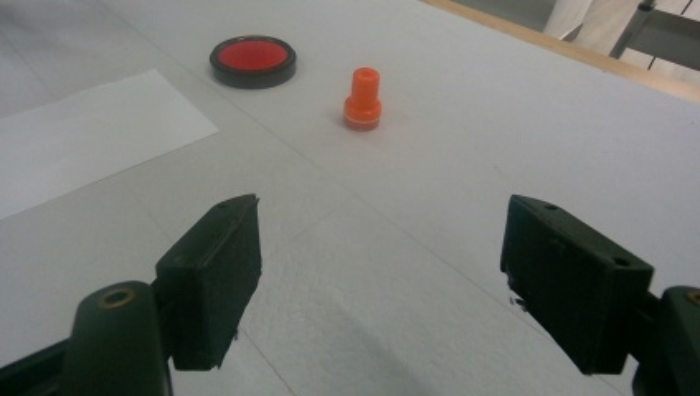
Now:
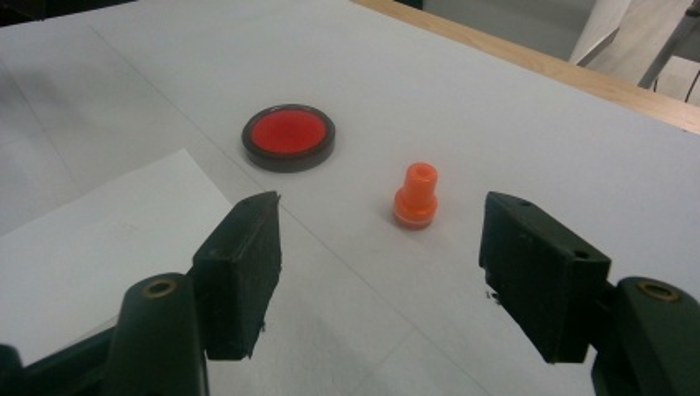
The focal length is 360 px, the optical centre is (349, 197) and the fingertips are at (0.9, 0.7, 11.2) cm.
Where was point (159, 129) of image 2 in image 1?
[131, 54]
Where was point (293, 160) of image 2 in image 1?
[255, 76]
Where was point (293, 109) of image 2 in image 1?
[257, 40]
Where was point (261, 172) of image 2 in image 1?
[227, 88]
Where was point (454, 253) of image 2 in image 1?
[395, 147]
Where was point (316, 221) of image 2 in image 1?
[274, 124]
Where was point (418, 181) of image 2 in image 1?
[362, 81]
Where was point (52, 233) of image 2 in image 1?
[27, 126]
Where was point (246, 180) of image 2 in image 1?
[213, 94]
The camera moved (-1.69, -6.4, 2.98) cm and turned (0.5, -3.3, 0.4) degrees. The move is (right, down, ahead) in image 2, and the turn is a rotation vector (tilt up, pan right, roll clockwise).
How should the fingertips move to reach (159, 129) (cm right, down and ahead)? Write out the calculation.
In image 1: (131, 54)
Lens distortion: small
Without the rotation = (131, 54) rotated by (-0.5, 3.3, -0.4) degrees = (158, 64)
Shift in y = 64 - 129 = -65 px
Pixels from centre = 64 - 197 = -133 px
Depth = (focal length · move down - pixels from centre · move ahead) / shift = (360 · (-6.4) - (-133) · 2.98) / (-65) = (-2304 - (-396.34)) / (-65) = -1907.66 / (-65) = 29.3 cm
Right of the camera = (x - centre x) · depth / focal length = (159 - 349) · 29.3 / 360 = -15.5 cm
Down from the camera = (y - centre y) · depth / focal length = (129 - 197) · 29.3 / 360 = -5.5 cm
From the fingertips = (right, down, depth) - fingertips = (-15.5, -5.5, 29.3) - (0.9, 0.7, 11.2) = (-16.4, -6.2, 18.1) cm
Is that point where the fingertips would close? no
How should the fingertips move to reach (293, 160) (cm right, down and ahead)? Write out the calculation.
In image 1: (255, 76)
Lens distortion: small
Without the rotation = (255, 76) rotated by (-0.5, 3.3, -0.4) degrees = (276, 82)
Shift in y = 82 - 160 = -78 px
Pixels from centre = 82 - 197 = -115 px
Depth = (focal length · move down - pixels from centre · move ahead) / shift = (360 · (-6.4) - (-115) · 2.98) / (-78) = (-2304 - (-342.7)) / (-78) = -1961.3 / (-78) = 25.1 cm
Right of the camera = (x - centre x) · depth / focal length = (293 - 349) · 25.1 / 360 = -3.9 cm
Down from the camera = (y - centre y) · depth / focal length = (160 - 197) · 25.1 / 360 = -2.6 cm
From the fingertips = (right, down, depth) - fingertips = (-3.9, -2.6, 25.1) - (0.9, 0.7, 11.2) = (-4.8, -3.3, 13.9) cm
Is that point where the fingertips would close? no
